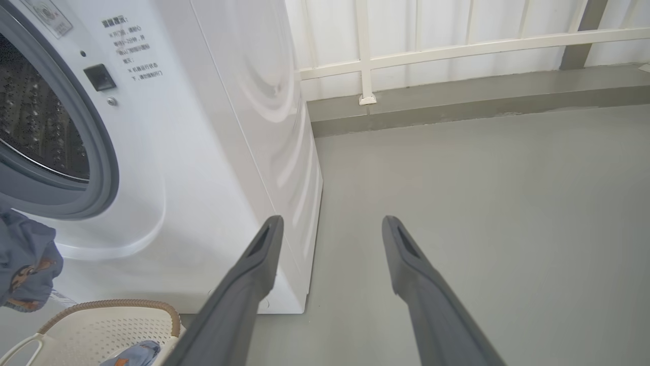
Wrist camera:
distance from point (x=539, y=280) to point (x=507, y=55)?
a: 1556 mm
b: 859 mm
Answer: b
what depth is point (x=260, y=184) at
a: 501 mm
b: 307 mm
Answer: b
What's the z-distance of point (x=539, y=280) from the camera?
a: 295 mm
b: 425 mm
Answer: b
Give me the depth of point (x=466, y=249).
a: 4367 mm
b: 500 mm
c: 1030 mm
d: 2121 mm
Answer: b
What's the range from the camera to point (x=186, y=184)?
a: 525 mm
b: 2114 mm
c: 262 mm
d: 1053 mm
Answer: c
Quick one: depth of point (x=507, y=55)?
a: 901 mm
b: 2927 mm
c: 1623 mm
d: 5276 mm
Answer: a
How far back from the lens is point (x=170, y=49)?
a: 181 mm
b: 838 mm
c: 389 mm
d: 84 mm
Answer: a
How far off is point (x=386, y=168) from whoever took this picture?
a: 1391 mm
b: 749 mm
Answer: b
